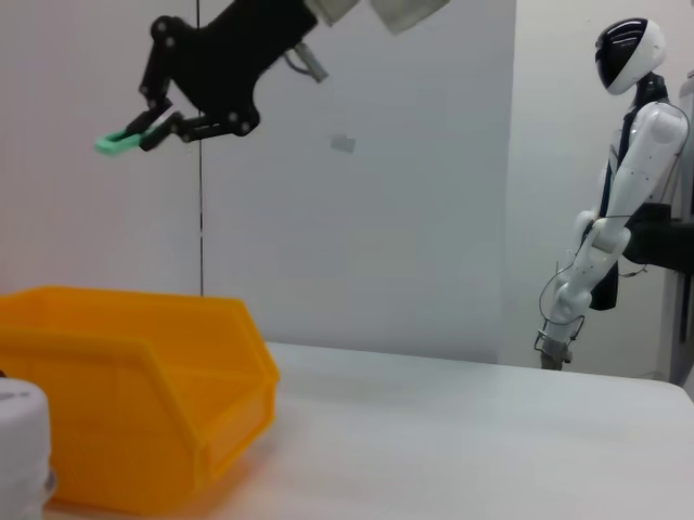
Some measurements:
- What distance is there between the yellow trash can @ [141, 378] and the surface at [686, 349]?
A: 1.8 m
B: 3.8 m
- A
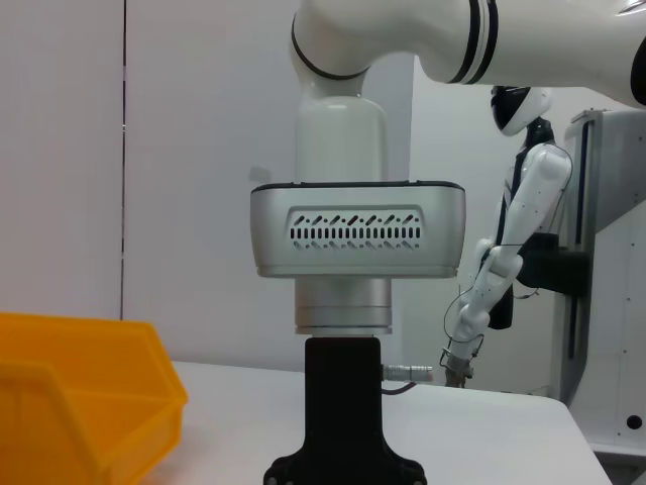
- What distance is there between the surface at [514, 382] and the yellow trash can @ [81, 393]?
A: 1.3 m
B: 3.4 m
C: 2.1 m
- C
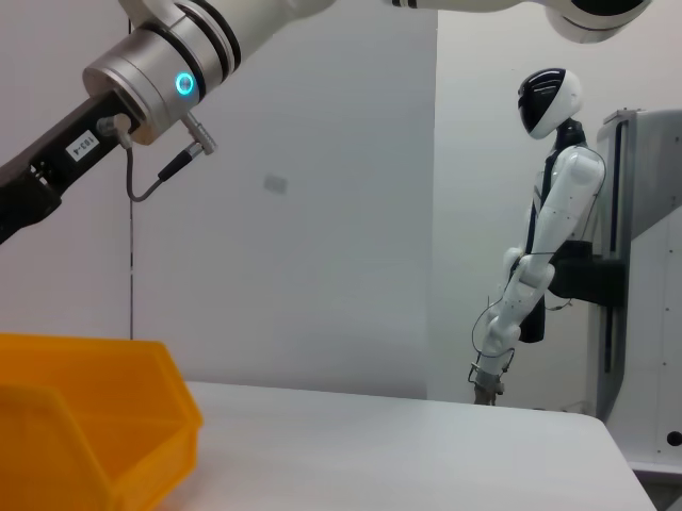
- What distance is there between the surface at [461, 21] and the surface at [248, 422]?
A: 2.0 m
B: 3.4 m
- A
